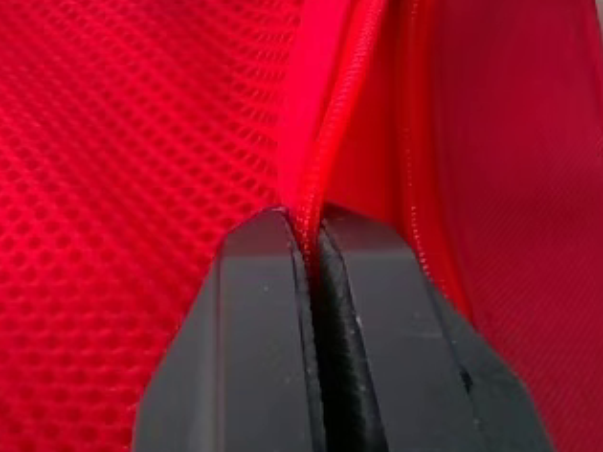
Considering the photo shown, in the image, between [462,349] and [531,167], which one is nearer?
[462,349]

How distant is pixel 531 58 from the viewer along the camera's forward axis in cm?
13.7

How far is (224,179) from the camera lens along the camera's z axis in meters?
0.121

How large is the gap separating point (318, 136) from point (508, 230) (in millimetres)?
34

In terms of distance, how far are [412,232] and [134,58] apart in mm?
63

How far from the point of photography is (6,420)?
106 millimetres

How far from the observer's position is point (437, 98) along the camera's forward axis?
0.128m

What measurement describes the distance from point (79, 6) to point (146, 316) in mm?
76

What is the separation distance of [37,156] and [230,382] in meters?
0.084

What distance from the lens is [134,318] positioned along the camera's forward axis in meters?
0.111

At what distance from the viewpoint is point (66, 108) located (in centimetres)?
13.7

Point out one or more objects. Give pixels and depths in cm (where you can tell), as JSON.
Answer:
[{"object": "zipper", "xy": [360, 64], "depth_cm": 11.8}, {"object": "mesh panel", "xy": [58, 253]}]

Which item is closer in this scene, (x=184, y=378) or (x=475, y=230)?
(x=184, y=378)

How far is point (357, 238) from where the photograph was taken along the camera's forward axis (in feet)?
0.264

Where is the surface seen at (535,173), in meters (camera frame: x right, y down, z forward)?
(0.038, -0.009, 0.126)

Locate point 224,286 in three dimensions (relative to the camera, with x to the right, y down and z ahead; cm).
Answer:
(-0.7, 0.6, 7.2)

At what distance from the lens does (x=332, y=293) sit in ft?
0.248
